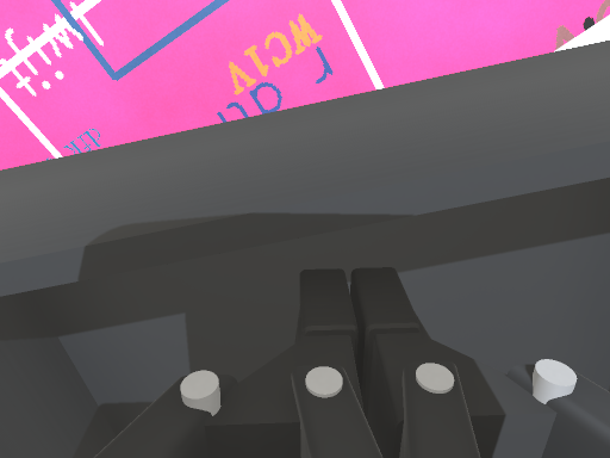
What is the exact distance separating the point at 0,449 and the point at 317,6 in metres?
0.18

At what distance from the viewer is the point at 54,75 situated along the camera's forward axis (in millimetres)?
137

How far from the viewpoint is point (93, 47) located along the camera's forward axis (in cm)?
13.4

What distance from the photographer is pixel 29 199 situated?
0.10 meters

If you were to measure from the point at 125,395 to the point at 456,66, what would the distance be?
19.3cm

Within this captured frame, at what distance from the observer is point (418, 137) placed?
0.271 feet

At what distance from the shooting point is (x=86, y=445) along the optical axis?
0.592 feet

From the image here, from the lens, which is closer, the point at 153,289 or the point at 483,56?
the point at 483,56

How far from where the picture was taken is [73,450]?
172 mm

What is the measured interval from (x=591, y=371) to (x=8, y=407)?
0.24 meters

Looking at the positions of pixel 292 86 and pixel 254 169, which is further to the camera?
pixel 292 86

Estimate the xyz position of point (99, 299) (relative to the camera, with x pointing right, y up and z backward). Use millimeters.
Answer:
(-83, -29, -169)

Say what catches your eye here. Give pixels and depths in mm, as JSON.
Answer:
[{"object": "bin", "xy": [297, 186], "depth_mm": 72}]

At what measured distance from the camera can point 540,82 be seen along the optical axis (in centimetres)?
10.3

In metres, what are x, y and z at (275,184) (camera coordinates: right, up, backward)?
(-0.005, 0.008, -0.075)

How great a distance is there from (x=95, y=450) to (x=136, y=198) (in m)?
0.16

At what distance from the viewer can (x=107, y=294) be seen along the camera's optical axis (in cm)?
16.8

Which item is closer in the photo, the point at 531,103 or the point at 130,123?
the point at 531,103
